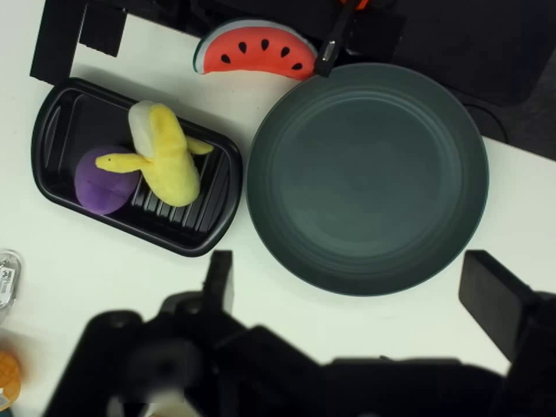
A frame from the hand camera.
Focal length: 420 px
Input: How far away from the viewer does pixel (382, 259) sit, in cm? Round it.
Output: 49 centimeters
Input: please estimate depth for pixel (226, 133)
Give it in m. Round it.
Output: 0.49 meters
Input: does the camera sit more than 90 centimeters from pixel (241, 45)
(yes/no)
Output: no
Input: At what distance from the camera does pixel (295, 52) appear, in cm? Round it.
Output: 44 centimeters
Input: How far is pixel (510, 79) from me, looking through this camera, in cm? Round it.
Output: 44 centimeters
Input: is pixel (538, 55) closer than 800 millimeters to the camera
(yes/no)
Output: yes
